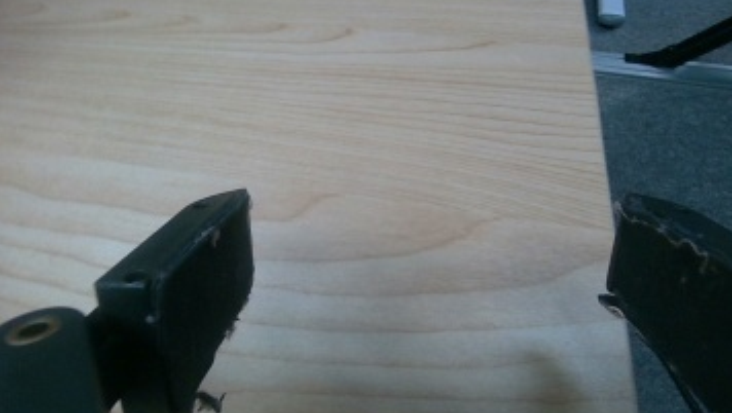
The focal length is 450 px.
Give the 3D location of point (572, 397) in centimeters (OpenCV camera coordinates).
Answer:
(5.1, 4.7, 10.8)

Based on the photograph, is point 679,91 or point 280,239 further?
point 679,91

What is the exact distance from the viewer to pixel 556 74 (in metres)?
0.18

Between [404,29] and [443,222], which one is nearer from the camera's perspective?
[443,222]

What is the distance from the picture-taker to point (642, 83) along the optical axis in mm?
1017

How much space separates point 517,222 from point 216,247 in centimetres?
9.5

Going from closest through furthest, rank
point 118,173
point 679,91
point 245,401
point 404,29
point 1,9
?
point 245,401 → point 118,173 → point 404,29 → point 1,9 → point 679,91

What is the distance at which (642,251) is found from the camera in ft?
0.27

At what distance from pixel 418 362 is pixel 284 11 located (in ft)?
0.60

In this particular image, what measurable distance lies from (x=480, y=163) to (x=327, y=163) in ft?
0.18

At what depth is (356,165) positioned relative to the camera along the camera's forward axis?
0.16 m

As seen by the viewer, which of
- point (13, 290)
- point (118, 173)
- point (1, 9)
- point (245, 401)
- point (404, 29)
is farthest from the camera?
point (1, 9)

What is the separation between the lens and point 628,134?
3.061 feet

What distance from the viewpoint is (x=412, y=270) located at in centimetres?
13.2

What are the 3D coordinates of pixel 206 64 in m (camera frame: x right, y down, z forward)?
(-0.071, -0.063, 0.200)

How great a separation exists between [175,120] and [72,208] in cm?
4.8

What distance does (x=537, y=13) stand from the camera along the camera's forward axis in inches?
8.22

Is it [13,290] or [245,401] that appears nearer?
[245,401]

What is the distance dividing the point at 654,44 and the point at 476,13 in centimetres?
109.3

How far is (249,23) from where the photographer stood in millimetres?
218

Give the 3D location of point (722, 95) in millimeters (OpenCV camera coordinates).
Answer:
(818, -254, 973)

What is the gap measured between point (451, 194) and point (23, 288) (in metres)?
0.13

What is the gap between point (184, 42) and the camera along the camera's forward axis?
212mm
